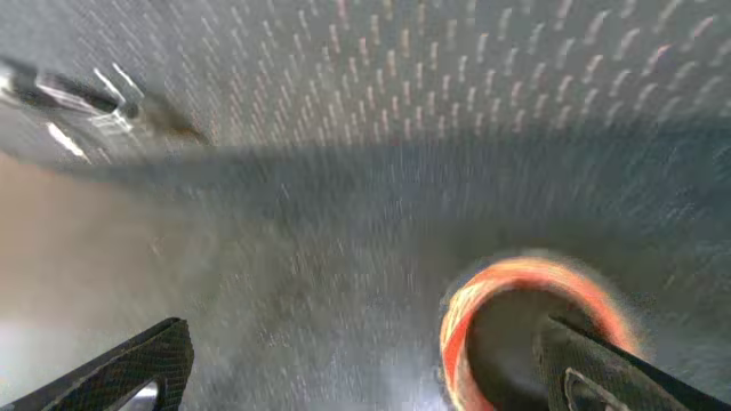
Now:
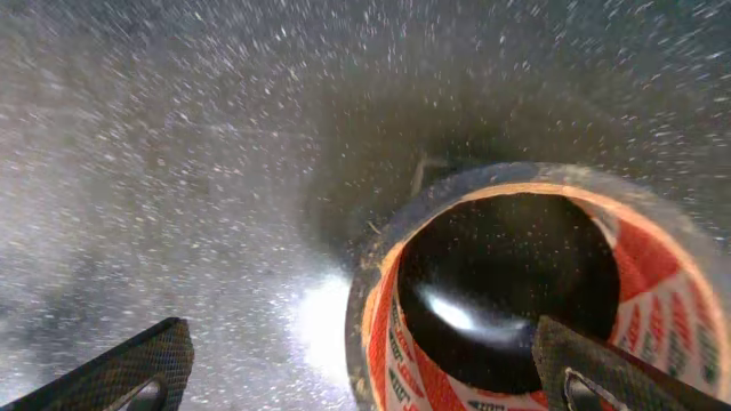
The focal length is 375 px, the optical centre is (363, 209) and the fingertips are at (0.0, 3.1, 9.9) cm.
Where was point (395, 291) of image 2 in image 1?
[464, 350]
